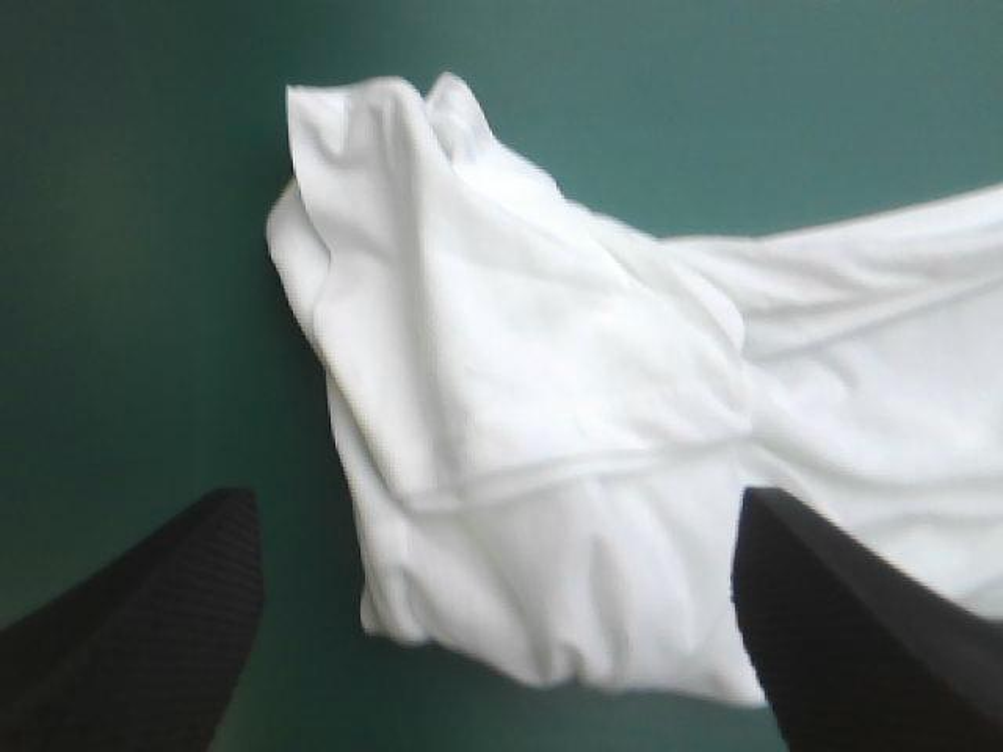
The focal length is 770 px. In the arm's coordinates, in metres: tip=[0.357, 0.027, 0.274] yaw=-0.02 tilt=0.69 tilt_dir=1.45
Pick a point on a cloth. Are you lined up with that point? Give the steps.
Cloth: at (561, 384)
Going straight down, the gripper lands at: (467, 573)
Offset right in the image ≈ 0.039 m
Offset up in the image ≈ 0.070 m
Image right, in the arm's axes = (cos(yaw), sin(yaw)) = (cos(-0.02), sin(-0.02)) = (1.000, -0.020)
Image up, in the arm's axes = (-sin(yaw), cos(yaw)) = (0.020, 1.000)
Move = offset right × image right + offset up × image up = 0.039 × (1.000, -0.020) + 0.070 × (0.020, 1.000) = (0.040, 0.069) m
Target = tip + move = (0.357, 0.027) + (0.040, 0.069) = (0.397, 0.096) m
Length of the move = √(0.040² + 0.069²) = 0.080 m
Lined up (within 0.02 m)? 0.080 ≥ 0.02, so no
